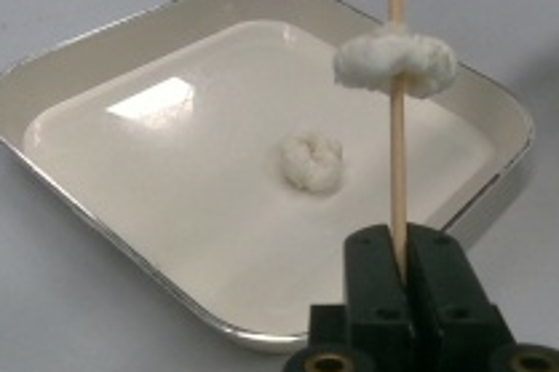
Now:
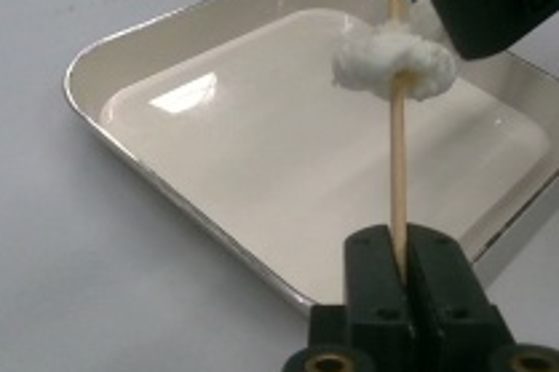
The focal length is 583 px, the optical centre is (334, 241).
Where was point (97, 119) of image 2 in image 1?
[19, 145]
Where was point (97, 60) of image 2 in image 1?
[19, 80]
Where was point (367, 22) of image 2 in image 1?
[313, 32]
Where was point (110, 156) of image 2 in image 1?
[34, 180]
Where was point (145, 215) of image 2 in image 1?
[68, 241]
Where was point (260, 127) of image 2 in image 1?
[193, 144]
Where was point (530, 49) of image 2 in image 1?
[476, 54]
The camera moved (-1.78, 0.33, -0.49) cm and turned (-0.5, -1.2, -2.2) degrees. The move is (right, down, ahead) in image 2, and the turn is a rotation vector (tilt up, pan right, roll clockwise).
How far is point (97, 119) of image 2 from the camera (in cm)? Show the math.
Match in image 1: (19, 145)
Lens distortion: small
With the camera's turn undone = (19, 145) rotated by (0.5, 1.2, 2.2) degrees = (38, 129)
Parallax in x = 38 - 97 = -59 px
Pixels from centre = 38 - 334 = -296 px
Depth = (focal length × move right - pixels from centre × move ahead) / parallax = (583 × (-1.78) - (-296) × (-0.49)) / (-59) = (-1037.74 - 145.04) / (-59) = -1182.78 / (-59) = 20.0 cm
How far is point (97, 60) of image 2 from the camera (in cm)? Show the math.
Match in image 1: (19, 80)
Lens distortion: small
With the camera's turn undone = (19, 80) rotated by (0.5, 1.2, 2.2) degrees = (40, 65)
Parallax in x = 40 - 97 = -57 px
Pixels from centre = 40 - 334 = -294 px
Depth = (focal length × move right - pixels from centre × move ahead) / parallax = (583 × (-1.78) - (-294) × (-0.49)) / (-57) = (-1037.74 - 144.06) / (-57) = -1181.8 / (-57) = 20.7 cm
